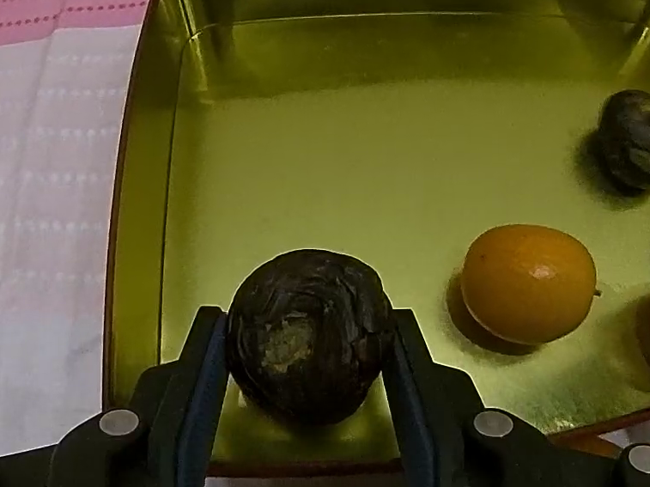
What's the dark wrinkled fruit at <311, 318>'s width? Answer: 3 centimeters.
